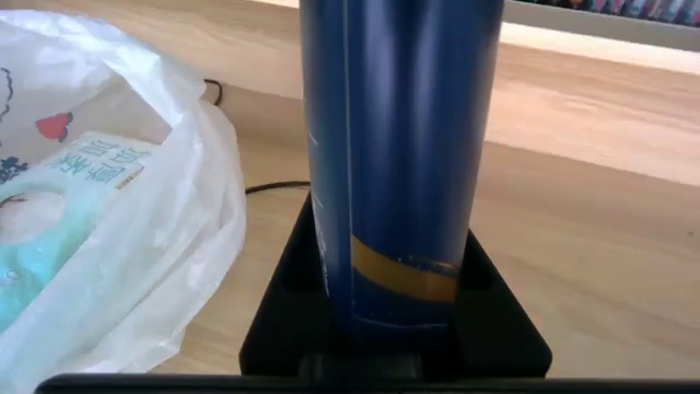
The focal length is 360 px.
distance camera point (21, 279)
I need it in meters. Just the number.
0.229
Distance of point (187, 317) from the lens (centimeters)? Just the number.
23.6
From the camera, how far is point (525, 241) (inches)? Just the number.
14.5
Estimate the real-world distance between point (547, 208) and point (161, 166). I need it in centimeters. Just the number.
38.7
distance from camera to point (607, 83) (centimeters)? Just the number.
41.2
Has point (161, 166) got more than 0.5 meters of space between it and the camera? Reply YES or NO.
NO
